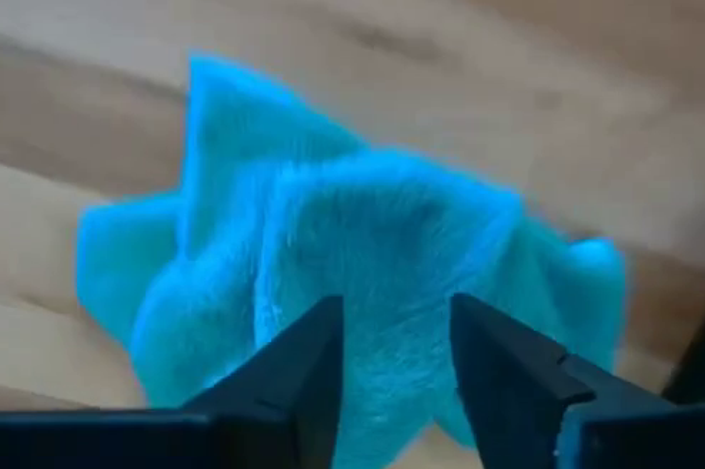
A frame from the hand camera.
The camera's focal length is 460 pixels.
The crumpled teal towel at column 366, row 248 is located 2.5 centimetres from the end effector's fingertips.
